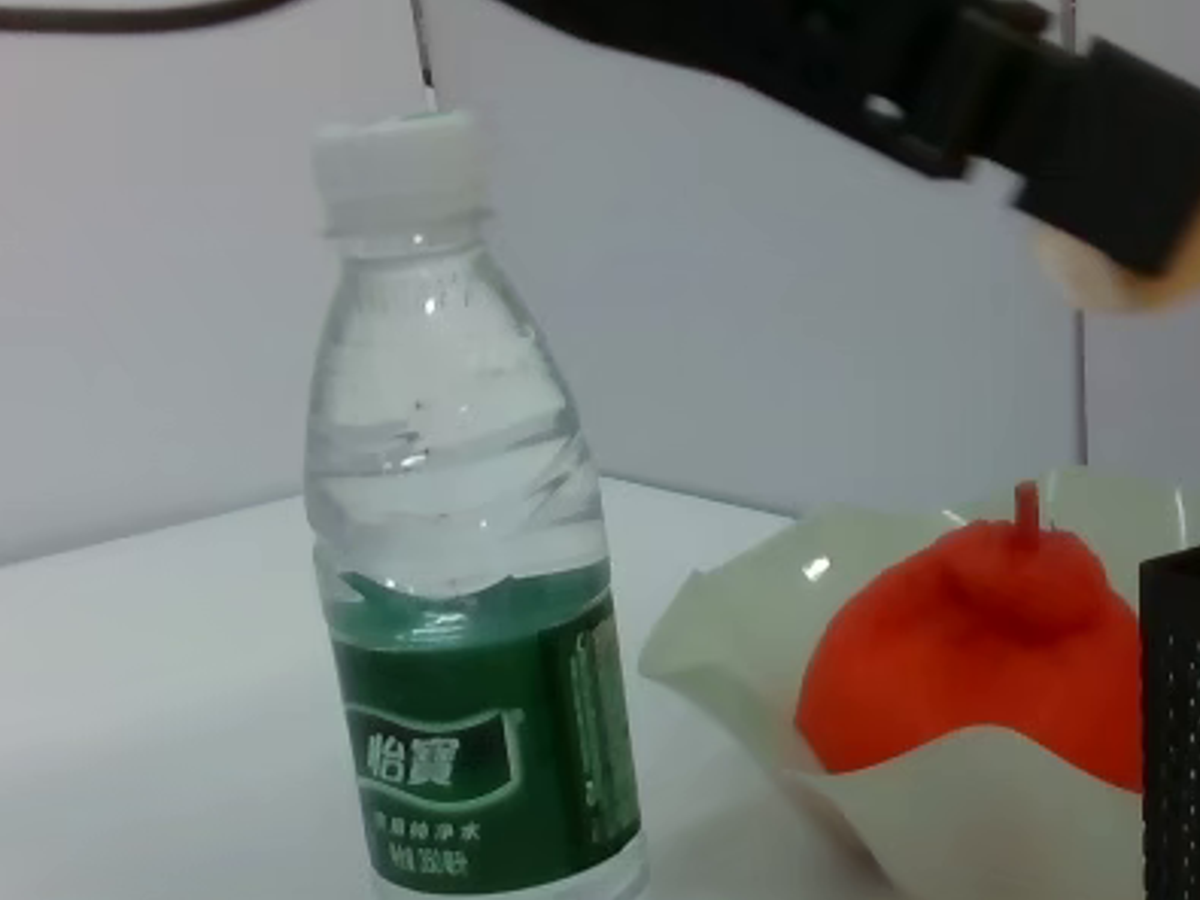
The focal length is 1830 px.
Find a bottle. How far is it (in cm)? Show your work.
Pixel: (451, 475)
Edges: (323, 586), (605, 539)
Size in pixels = sqrt((605 - 323)^2 + (586 - 539)^2) = 286 px
Actual size: about 5.8 cm
Depth = focal length * actual size / size in pixels = 1830 * 5.8 / 286 = 37.1 cm
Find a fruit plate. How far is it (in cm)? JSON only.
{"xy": [976, 825], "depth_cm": 36.3}
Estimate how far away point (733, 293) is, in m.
0.74
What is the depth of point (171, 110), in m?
0.82
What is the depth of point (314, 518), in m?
0.37
